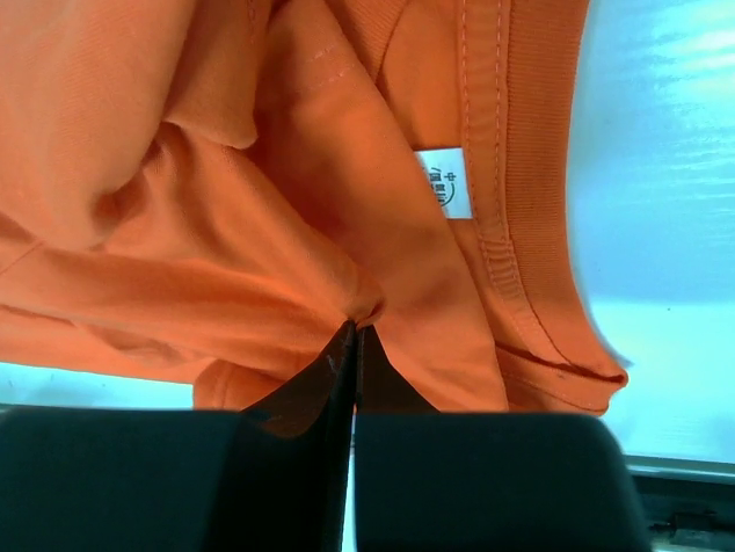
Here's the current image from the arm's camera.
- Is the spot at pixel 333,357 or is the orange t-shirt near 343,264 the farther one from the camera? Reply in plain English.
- Out of the spot at pixel 333,357 and the orange t-shirt near 343,264, the one further from the camera is the orange t-shirt near 343,264.
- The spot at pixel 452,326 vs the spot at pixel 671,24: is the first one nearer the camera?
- no
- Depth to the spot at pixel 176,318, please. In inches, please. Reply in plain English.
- Seen from the camera, the spot at pixel 176,318 lies at a depth of 7.5 inches.
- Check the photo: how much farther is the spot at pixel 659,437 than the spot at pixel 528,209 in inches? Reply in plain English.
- The depth of the spot at pixel 659,437 minus the depth of the spot at pixel 528,209 comes out to 3.2 inches.
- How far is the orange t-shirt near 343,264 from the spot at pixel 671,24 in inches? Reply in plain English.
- The 3D distance between the orange t-shirt near 343,264 and the spot at pixel 671,24 comes to 4.1 inches.
